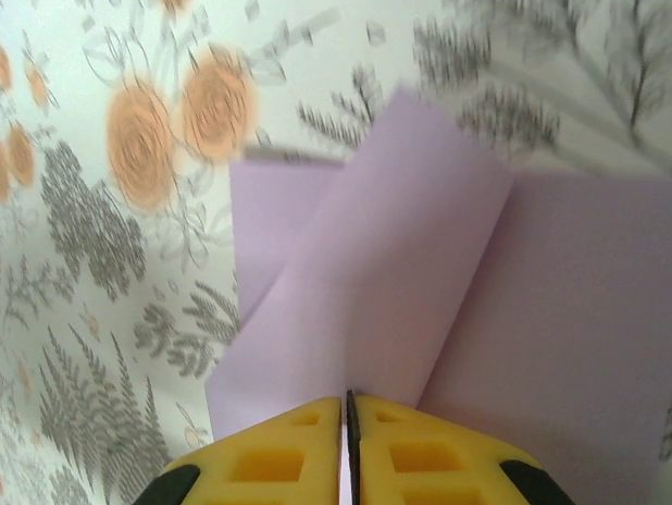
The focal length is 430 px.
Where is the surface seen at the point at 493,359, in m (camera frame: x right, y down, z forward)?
(0.029, 0.020, 0.078)

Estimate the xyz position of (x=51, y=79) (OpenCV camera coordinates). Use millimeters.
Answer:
(-114, -69, 170)

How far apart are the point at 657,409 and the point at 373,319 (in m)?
0.05

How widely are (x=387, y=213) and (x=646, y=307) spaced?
45mm

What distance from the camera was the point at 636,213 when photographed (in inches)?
2.48

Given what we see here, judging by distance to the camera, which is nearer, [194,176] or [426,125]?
[426,125]

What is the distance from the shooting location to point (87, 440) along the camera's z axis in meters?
0.22

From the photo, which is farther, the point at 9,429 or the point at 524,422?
the point at 9,429

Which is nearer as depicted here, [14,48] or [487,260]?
[487,260]

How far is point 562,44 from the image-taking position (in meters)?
0.07

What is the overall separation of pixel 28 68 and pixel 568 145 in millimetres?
212

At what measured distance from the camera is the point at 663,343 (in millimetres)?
64

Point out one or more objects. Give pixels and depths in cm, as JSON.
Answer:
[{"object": "lavender sheet", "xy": [410, 286], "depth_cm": 8.2}, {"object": "cloth", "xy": [100, 265], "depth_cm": 17.4}]

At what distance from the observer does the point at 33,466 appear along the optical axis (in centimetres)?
29.2

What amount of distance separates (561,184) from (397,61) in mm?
38

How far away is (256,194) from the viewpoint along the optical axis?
112 millimetres

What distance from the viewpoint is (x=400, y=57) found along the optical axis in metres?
0.08

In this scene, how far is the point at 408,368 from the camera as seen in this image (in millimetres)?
87
